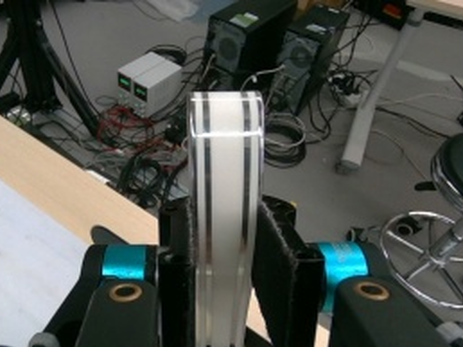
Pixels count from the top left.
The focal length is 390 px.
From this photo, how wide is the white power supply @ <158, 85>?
143 millimeters

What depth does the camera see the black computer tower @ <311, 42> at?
1376 millimeters

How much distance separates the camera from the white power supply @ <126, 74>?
1454 millimeters

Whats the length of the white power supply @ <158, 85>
216 millimeters

